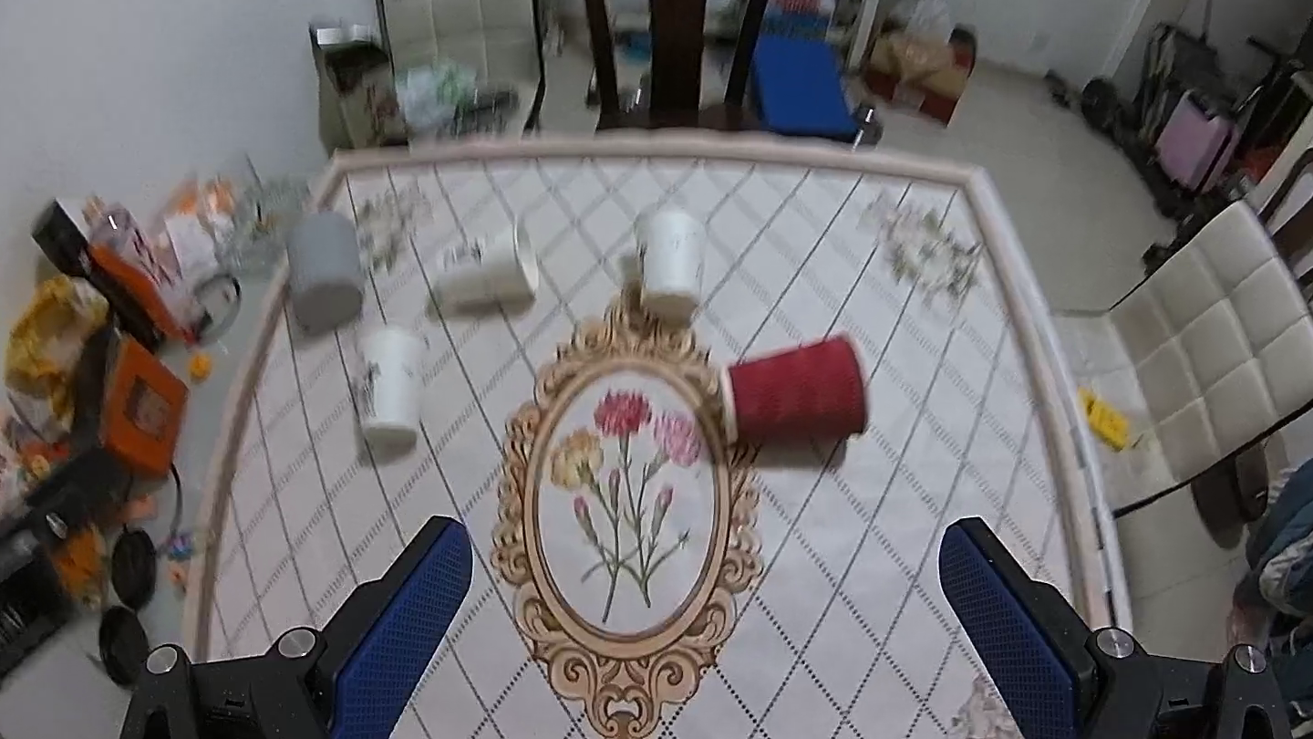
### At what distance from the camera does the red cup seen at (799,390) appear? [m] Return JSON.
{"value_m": 0.426}

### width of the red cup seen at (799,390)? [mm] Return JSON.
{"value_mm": 71}

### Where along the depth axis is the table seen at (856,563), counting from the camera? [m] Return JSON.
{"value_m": 0.427}

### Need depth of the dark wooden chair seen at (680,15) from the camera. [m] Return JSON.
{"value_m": 1.047}

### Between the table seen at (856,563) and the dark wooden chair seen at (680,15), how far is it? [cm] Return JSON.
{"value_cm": 111.2}

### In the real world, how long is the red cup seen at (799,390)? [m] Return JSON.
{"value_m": 0.110}

